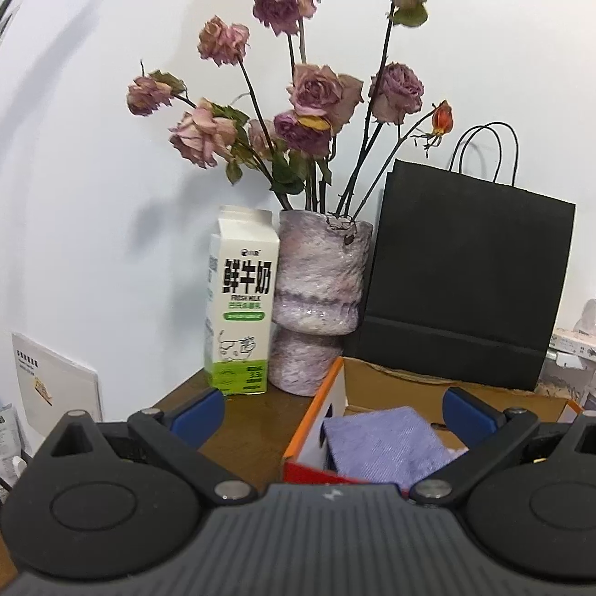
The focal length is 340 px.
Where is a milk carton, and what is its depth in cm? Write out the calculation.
Pixel: (239, 302)
Opposite edges: (207, 299), (273, 304)
Apparent span = √((273 − 207)² + (304 − 299)²) = 66 px
Actual span ≈ 8.0 cm
Depth = focal length × actual span ÷ apparent span = 340 × 8.0 ÷ 66 = 41.2 cm
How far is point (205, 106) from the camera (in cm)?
29.6
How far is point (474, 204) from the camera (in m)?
0.386
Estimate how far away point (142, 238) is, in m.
0.573
